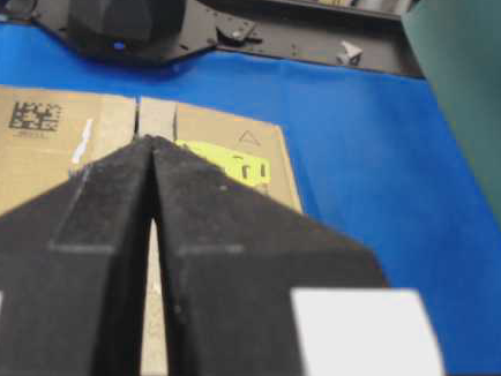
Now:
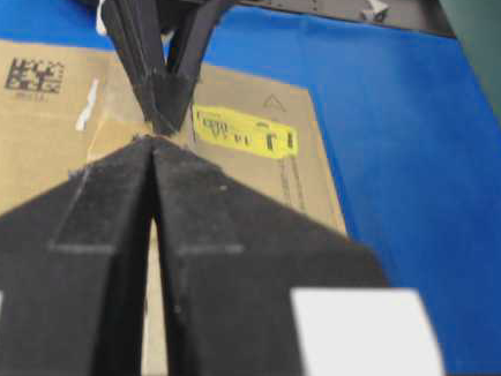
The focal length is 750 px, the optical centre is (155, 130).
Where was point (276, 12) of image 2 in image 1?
[257, 57]
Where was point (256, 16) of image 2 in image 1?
[238, 61]
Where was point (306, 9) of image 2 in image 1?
[285, 54]
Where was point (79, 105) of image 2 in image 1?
[75, 141]
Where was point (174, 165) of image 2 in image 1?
on the gripper
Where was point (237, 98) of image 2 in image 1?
[215, 134]
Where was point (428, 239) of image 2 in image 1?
[396, 262]
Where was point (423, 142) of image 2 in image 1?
[392, 175]
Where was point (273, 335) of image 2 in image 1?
on the gripper
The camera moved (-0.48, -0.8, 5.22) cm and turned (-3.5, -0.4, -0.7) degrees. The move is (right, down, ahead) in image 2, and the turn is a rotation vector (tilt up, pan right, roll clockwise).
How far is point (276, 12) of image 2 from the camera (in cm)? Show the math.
Match in image 1: (257, 57)
Lens distortion: small
Without the rotation = (257, 57) rotated by (3.5, 0.4, 0.7) degrees = (264, 12)
Parallax in x = 264 − 276 = -12 px
Pixels from centre = 264 − 155 = 109 px
Depth = (focal length × move right − pixels from centre × move ahead) ÷ parallax = (750 × (-0.48) − 109 × 5.22) ÷ (-12) = (-360 − 568.98) ÷ (-12) = -928.98 ÷ (-12) = 77.4 cm
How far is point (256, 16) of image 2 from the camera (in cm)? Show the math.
Match in image 1: (238, 61)
Lens distortion: small
Without the rotation = (238, 61) rotated by (3.5, 0.4, 0.7) degrees = (245, 15)
Parallax in x = 245 − 256 = -11 px
Pixels from centre = 245 − 155 = 90 px
Depth = (focal length × move right − pixels from centre × move ahead) ÷ parallax = (750 × (-0.48) − 90 × 5.22) ÷ (-11) = (-360 − 469.8) ÷ (-11) = -829.8 ÷ (-11) = 75.4 cm
